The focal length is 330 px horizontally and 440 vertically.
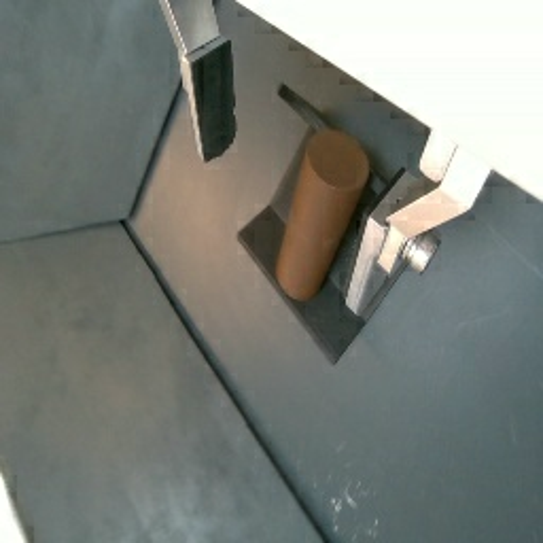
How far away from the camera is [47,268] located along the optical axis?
1.307 ft

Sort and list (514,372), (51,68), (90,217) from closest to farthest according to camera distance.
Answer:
(514,372) < (51,68) < (90,217)

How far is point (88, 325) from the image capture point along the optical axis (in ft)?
1.231

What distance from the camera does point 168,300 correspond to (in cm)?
39.3

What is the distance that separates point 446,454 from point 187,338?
26.4 centimetres

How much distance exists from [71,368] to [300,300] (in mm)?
262

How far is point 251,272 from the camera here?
0.339 meters

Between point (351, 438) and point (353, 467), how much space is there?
21 millimetres

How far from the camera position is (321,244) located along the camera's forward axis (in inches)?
8.93

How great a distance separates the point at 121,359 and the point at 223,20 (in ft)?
0.948

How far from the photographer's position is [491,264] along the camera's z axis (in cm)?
23.6

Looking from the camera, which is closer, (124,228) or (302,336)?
(302,336)

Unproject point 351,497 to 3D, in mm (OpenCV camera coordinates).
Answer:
(79, 157, 304)

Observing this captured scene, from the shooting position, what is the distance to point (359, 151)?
0.210 m

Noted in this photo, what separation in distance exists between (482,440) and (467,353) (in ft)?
0.166

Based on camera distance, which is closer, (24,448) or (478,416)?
(478,416)

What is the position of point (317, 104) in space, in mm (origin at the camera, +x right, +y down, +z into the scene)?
(45, -110, 290)

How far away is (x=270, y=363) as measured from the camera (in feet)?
1.103

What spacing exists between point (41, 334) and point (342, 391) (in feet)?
1.088

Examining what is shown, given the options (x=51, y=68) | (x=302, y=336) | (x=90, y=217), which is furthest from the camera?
(x=90, y=217)

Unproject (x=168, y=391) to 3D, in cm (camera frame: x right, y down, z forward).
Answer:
(-10.4, 9.6, 35.3)

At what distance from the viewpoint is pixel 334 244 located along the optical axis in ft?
0.756
